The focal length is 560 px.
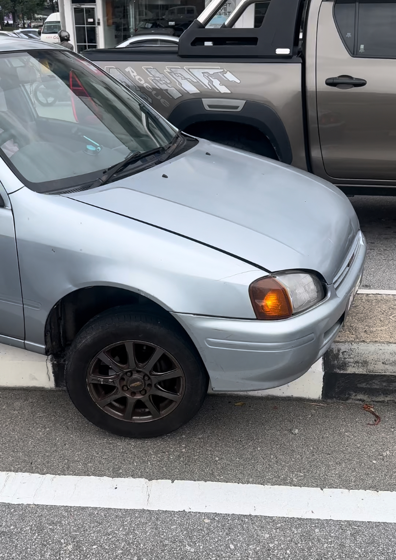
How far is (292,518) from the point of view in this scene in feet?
7.37

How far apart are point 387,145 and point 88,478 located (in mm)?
3442

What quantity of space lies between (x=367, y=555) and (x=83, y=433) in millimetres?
1395

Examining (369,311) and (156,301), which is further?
(369,311)

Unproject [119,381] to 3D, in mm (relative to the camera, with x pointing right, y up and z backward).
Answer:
(-362, -465, -2564)

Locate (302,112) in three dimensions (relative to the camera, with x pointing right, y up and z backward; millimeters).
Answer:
(842, 1350, -4492)

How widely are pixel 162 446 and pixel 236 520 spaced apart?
56 centimetres

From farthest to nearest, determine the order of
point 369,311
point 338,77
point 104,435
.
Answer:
point 338,77
point 369,311
point 104,435

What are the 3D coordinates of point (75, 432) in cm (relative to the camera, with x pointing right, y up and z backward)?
(-61, -76, -276)

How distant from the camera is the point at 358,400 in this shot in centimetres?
298

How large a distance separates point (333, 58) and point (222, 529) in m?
3.64

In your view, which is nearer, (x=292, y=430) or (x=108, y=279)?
(x=108, y=279)

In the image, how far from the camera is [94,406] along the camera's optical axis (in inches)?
103

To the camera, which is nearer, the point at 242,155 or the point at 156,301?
the point at 156,301

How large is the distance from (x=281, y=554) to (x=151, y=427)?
0.83 m

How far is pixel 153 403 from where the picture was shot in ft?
8.54

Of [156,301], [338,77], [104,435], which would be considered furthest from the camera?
[338,77]

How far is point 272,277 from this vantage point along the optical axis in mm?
2281

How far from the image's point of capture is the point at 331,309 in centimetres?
244

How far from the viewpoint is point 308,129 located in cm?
453

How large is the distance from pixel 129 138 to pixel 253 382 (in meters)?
1.60

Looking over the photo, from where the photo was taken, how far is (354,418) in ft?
9.32

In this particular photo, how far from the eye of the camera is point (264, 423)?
283 cm
